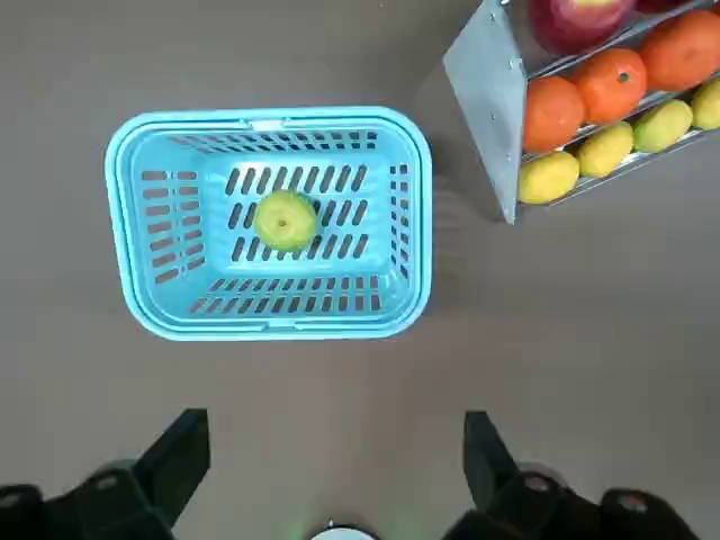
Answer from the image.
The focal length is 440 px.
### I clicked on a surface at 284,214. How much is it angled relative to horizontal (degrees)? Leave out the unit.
9

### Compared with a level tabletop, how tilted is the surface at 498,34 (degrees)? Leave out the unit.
89

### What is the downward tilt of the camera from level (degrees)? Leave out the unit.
78

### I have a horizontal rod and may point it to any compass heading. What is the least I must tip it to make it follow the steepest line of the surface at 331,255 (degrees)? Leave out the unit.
1

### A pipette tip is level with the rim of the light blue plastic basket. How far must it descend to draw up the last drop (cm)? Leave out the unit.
17.9

